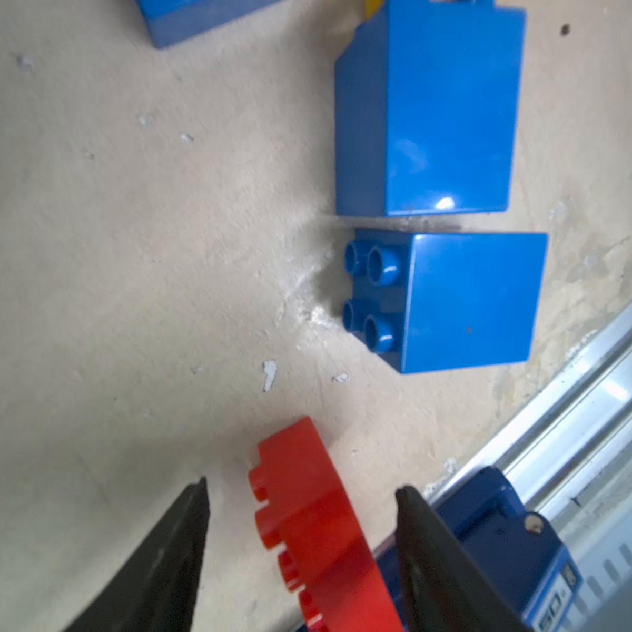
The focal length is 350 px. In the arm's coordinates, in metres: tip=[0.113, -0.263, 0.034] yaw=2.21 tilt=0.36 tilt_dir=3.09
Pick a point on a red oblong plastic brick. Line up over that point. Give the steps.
Red oblong plastic brick: pixel (308, 516)
Where the gripper would land: (302, 512)
Offset right in the picture ≈ 0.000 m
Offset up in the picture ≈ 0.006 m
Picture right, in the arm's axes = (cos(yaw), sin(yaw)) = (cos(2.21), sin(2.21)) = (-0.597, 0.803)
Picture up, in the arm's axes = (-sin(yaw), cos(yaw)) = (-0.803, -0.597)
Move = offset right * picture right + offset up * picture up = 0.000 * (-0.597, 0.803) + 0.006 * (-0.803, -0.597) = (-0.005, -0.004) m
Target = tip + move = (0.113, -0.263) + (-0.005, -0.004) = (0.108, -0.267) m
Length of the move = sqrt((-0.005)^2 + (-0.004)^2) = 0.006 m
Lined up before the move (within 0.02 m)? 0.006 < 0.02, so yes
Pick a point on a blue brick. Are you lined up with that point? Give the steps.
Blue brick: pixel (442, 306)
Where the gripper would land: (302, 512)
Offset right in the picture ≈ 0.032 m
Offset up in the picture ≈ 0.052 m
Picture right, in the arm's axes = (cos(yaw), sin(yaw)) = (cos(2.21), sin(2.21)) = (-0.597, 0.803)
Picture up, in the arm's axes = (-sin(yaw), cos(yaw)) = (-0.803, -0.597)
Move = offset right * picture right + offset up * picture up = 0.032 * (-0.597, 0.803) + 0.052 * (-0.803, -0.597) = (-0.061, -0.005) m
Target = tip + move = (0.113, -0.263) + (-0.061, -0.005) = (0.052, -0.268) m
Length of the move = sqrt((-0.061)^2 + (-0.005)^2) = 0.061 m
Lined up (within 0.02 m)? 0.061 >= 0.02, so no
